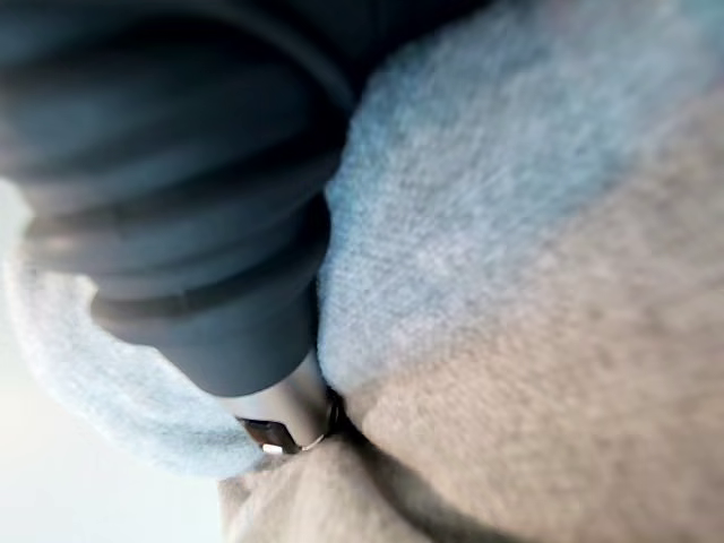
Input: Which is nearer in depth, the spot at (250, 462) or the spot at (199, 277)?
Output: the spot at (199, 277)
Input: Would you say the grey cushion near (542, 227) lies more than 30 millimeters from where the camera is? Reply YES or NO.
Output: YES
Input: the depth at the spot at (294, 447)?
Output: 88 millimeters
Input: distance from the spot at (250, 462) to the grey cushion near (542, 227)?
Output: 96 millimeters
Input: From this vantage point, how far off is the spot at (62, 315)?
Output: 81 millimeters
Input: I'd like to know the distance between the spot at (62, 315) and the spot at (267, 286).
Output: 58 millimeters
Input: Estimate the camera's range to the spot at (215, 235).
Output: 54 millimeters
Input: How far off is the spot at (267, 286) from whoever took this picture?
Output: 63 millimeters
